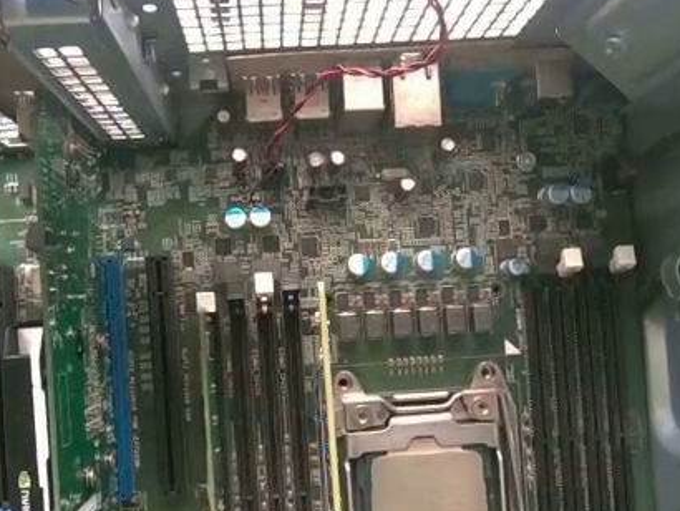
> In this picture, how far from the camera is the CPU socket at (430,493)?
Maybe 0.243 meters.
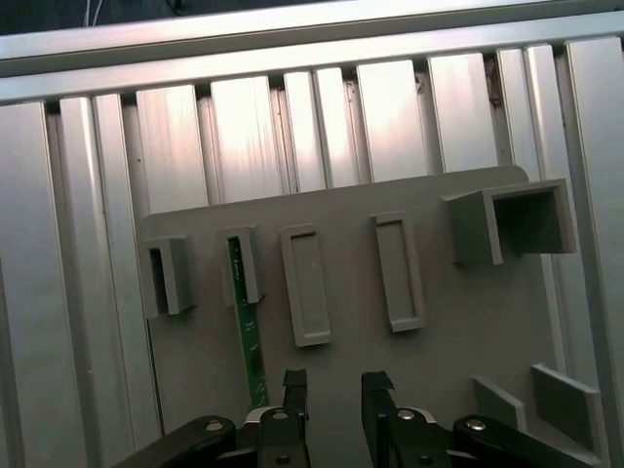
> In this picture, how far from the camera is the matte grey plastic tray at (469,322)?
Maybe 0.200 meters.
